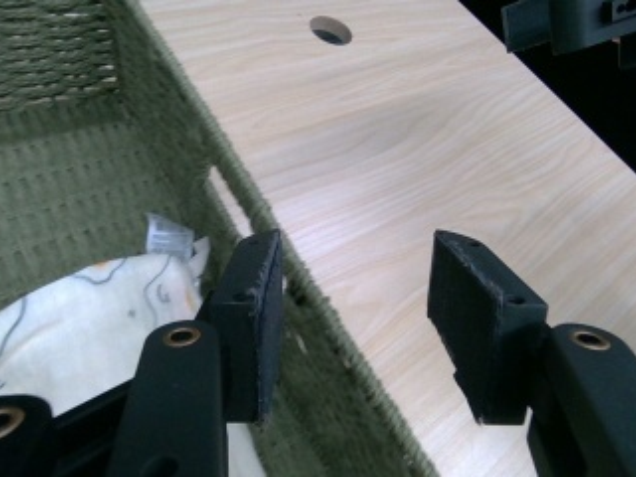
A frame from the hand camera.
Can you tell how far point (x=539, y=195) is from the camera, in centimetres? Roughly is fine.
I'd say 44 cm.

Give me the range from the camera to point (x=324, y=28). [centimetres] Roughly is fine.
Its depth is about 50 cm.

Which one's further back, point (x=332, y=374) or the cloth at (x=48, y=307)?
The cloth at (x=48, y=307) is the more distant one.

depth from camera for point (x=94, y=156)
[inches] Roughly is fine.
Depth: 12 in.

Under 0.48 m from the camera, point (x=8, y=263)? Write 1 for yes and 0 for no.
1

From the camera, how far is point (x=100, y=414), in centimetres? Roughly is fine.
That's 6 cm.

